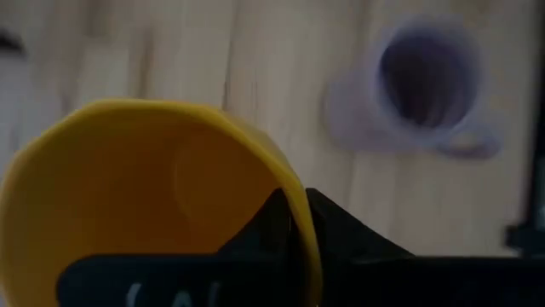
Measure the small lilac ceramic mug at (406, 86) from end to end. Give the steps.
Physical span ≈ 12.7 cm
Edges: (335, 81), (480, 92)
Apparent span = √((480 - 335)² + (92 - 81)²) = 145 px
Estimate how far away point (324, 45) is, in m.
0.279
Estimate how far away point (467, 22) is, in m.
0.295
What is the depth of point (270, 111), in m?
0.273
